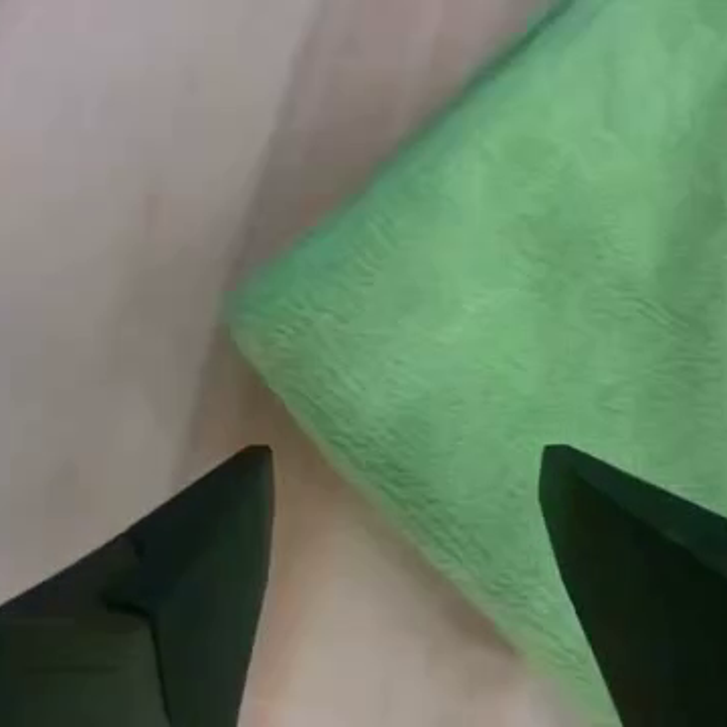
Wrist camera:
- In this image, how far are the gripper's fingertips from the green cloth @ (x=651, y=273) (centimetres)? Roughly is fine.
- 7 centimeters.
